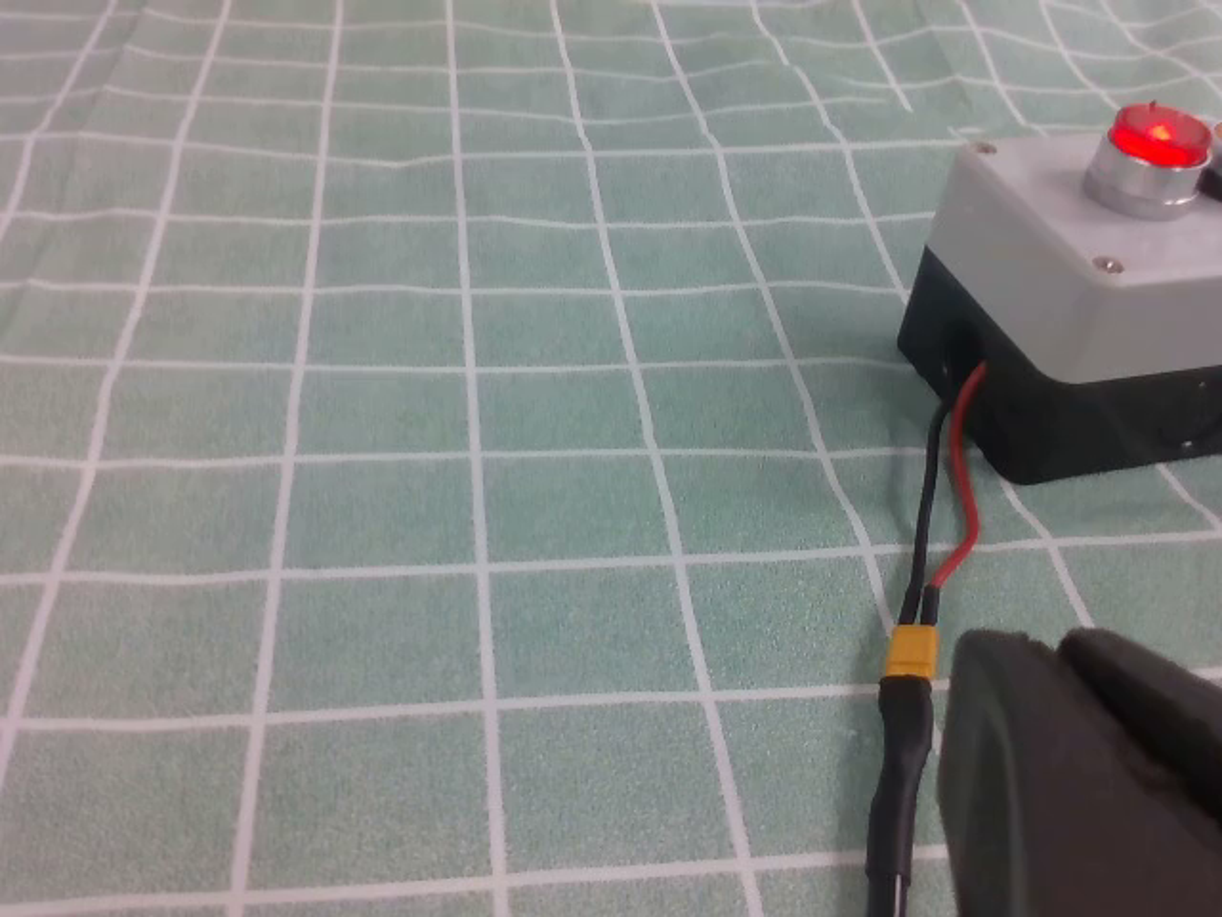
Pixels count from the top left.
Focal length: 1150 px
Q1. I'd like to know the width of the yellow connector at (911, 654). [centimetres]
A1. 1.0 centimetres.

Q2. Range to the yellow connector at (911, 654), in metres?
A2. 0.260 metres.

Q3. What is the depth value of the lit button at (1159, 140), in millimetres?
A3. 288 millimetres.

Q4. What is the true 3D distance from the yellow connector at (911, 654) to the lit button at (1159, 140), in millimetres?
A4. 143 millimetres.

